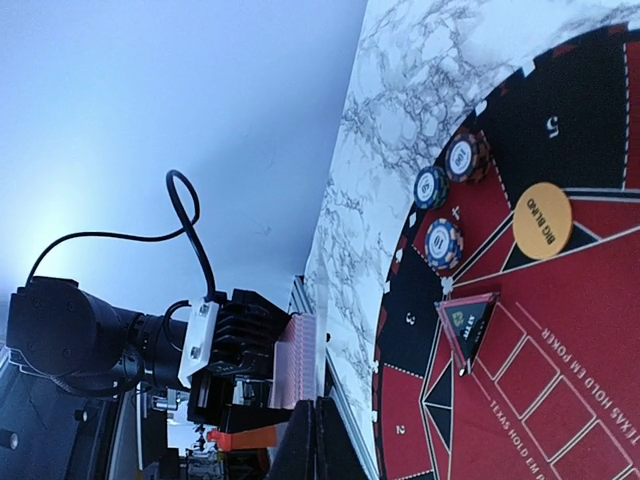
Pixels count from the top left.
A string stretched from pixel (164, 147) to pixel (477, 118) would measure 53.9 cm.
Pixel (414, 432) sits 28.4 cm from the camera.
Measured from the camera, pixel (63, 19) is 43.7 cm away.
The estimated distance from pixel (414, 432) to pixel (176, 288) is 60.5 cm.
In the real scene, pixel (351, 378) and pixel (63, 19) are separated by 79.1 cm, point to point.
